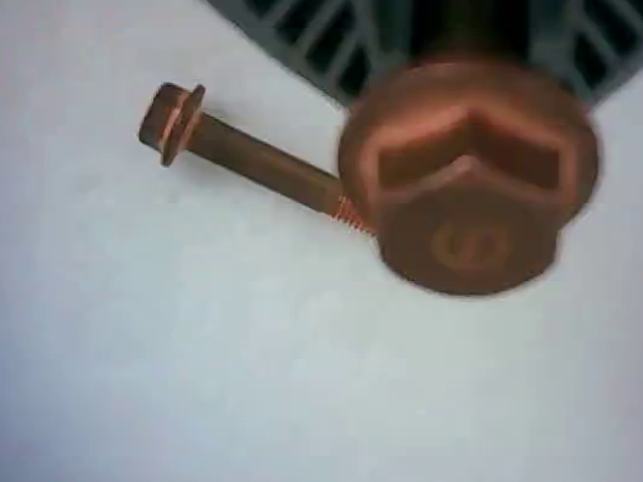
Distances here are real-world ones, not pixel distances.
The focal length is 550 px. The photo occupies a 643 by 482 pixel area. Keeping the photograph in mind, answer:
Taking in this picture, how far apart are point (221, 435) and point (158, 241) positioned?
0.347 feet

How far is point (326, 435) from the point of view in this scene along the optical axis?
28.5 centimetres

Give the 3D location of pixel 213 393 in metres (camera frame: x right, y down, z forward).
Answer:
(-0.056, 0.079, 0.288)

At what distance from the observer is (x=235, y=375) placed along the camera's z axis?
11.35 inches

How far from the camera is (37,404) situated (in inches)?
11.45

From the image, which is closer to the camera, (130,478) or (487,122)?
(487,122)

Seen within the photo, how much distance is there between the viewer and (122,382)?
11.41 inches

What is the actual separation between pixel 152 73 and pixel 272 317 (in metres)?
0.146

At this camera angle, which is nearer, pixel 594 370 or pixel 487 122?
pixel 487 122

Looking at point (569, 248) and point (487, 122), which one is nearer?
point (487, 122)

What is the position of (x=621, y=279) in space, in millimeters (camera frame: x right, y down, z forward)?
(152, 19, 283)

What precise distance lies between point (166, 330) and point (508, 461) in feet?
0.612

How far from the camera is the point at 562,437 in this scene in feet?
0.919

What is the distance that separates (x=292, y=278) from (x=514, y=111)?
230 mm

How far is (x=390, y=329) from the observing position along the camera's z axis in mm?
287

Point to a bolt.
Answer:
(469, 183)

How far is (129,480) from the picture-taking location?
0.941 feet

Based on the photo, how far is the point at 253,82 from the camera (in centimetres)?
29.6
